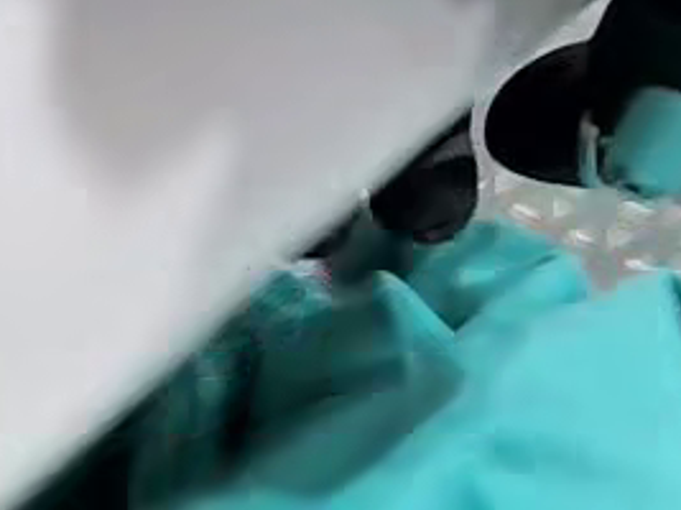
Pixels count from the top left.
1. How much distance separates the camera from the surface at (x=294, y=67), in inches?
3 in
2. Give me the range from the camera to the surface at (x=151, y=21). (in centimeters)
6 cm
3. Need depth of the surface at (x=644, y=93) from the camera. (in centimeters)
8 cm
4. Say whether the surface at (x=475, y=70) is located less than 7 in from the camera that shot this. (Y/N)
Y
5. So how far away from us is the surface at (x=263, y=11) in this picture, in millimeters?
66 mm
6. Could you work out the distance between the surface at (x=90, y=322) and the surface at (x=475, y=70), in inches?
2 in
